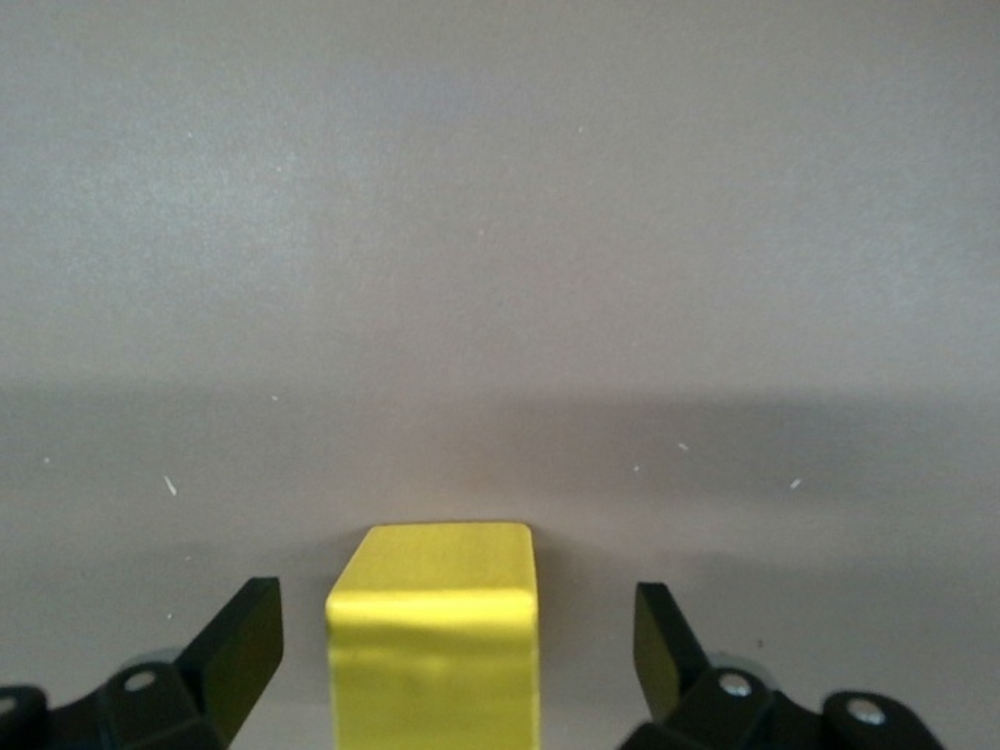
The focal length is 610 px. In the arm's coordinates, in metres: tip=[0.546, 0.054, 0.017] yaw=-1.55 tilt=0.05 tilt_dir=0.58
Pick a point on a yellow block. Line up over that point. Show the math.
Yellow block: pixel (432, 605)
Spot straight below the gripper: (464, 597)
Offset right in the image ~ -0.005 m
Offset up in the image ~ 0.007 m
Image right, in the arm's axes = (cos(yaw), sin(yaw)) = (cos(-1.55), sin(-1.55)) = (0.021, -1.000)
Image up, in the arm's axes = (-sin(yaw), cos(yaw)) = (1.000, 0.021)
Move = offset right * image right + offset up * image up = -0.005 * (0.021, -1.000) + 0.007 * (1.000, 0.021) = (0.007, 0.005) m
New position = tip + move = (0.546, 0.054) + (0.007, 0.005) = (0.553, 0.059) m
Length of the move = sqrt(0.007**2 + 0.005**2) = 0.009 m
Lined up already (within 0.02 m)? 0.009 < 0.02, so yes
